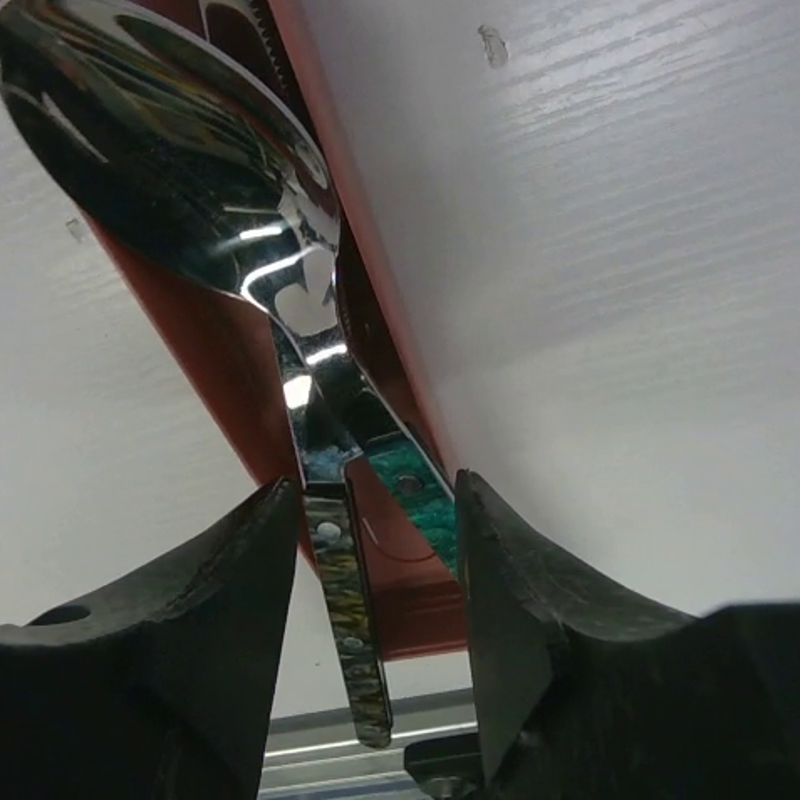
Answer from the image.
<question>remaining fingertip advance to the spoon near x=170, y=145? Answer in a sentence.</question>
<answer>Depth-wise, along the approach, the spoon near x=170, y=145 lies in front of the fingers by 1.2 cm.</answer>
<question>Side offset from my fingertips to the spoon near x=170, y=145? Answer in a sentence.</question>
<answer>The lateral move that lines the hand up with the spoon near x=170, y=145 is 2.9 cm left.</answer>
